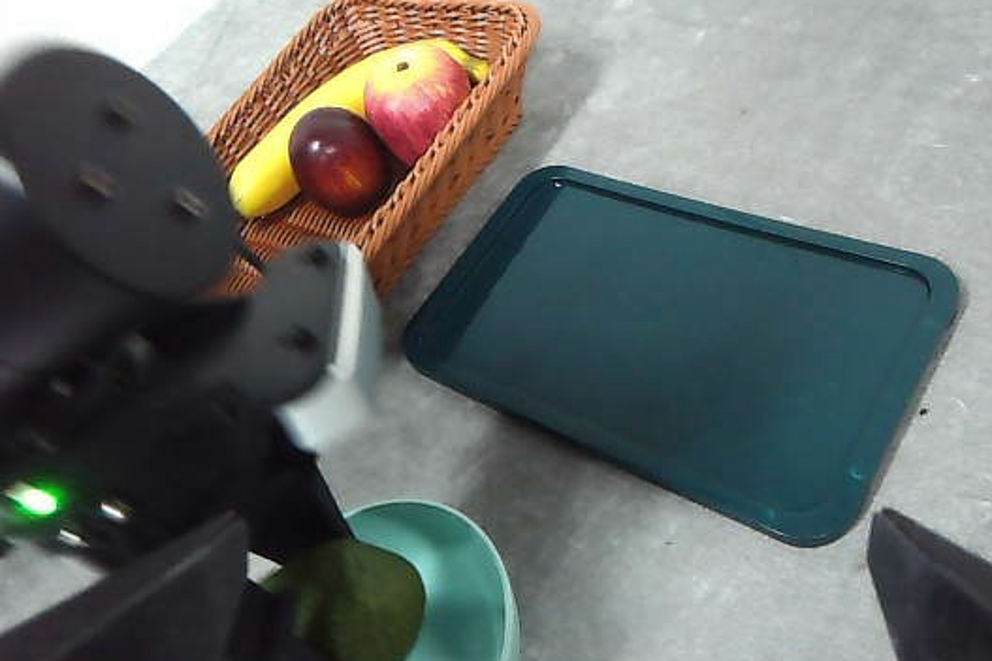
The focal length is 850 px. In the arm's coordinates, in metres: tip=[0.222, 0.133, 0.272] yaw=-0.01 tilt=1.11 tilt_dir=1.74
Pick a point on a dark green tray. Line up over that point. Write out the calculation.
Dark green tray: at (693, 339)
Going straight down, the gripper lands: below the picture
Offset right in the picture ≈ -0.005 m
Offset up in the picture ≈ 0.225 m
Picture right, in the arm's axes = (cos(yaw), sin(yaw)) = (cos(-0.01), sin(-0.01)) = (1.000, -0.010)
Picture up, in the arm's axes = (-sin(yaw), cos(yaw)) = (0.010, 1.000)
Move = offset right × picture right + offset up × picture up = -0.005 × (1.000, -0.010) + 0.225 × (0.010, 1.000) = (-0.003, 0.225) m
New position = tip + move = (0.222, 0.133) + (-0.003, 0.225) = (0.219, 0.358) m
Length of the move = √((-0.003)² + 0.225²) = 0.225 m
Already lined up (within 0.02 m)? 0.225 ≥ 0.02, so no
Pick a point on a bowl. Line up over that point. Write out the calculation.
Bowl: at (477, 641)
Going straight down, the gripper lands: below the picture
Offset right in the picture ≈ -0.112 m
Offset up in the picture ≈ 0.079 m
Picture right, in the arm's axes = (cos(yaw), sin(yaw)) = (cos(-0.01), sin(-0.01)) = (1.000, -0.010)
Picture up, in the arm's axes = (-sin(yaw), cos(yaw)) = (0.010, 1.000)
Move = offset right × picture right + offset up × picture up = -0.112 × (1.000, -0.010) + 0.079 × (0.010, 1.000) = (-0.111, 0.080) m
New position = tip + move = (0.222, 0.133) + (-0.111, 0.080) = (0.111, 0.213) m
Length of the move = √((-0.111)² + 0.080²) = 0.137 m
Already lined up (within 0.02 m)? 0.137 ≥ 0.02, so no
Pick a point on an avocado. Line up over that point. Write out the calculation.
Avocado: at (358, 609)
Going straight down, the gripper lands: below the picture
Offset right in the picture ≈ -0.106 m
Offset up in the picture ≈ 0.050 m
Picture right, in the arm's axes = (cos(yaw), sin(yaw)) = (cos(-0.01), sin(-0.01)) = (1.000, -0.010)
Picture up, in the arm's axes = (-sin(yaw), cos(yaw)) = (0.010, 1.000)
Move = offset right × picture right + offset up × picture up = -0.106 × (1.000, -0.010) + 0.050 × (0.010, 1.000) = (-0.105, 0.051) m
New position = tip + move = (0.222, 0.133) + (-0.105, 0.051) = (0.117, 0.184) m
Length of the move = √((-0.105)² + 0.051²) = 0.117 m
Already lined up (within 0.02 m)? 0.117 ≥ 0.02, so no
